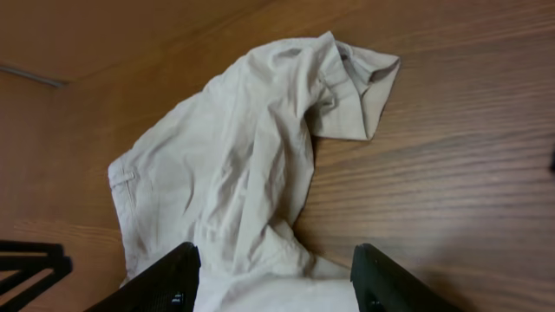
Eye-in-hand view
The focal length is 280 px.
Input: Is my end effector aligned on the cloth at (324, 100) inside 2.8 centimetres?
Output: no
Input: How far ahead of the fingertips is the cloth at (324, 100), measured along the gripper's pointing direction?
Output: 23.7 centimetres
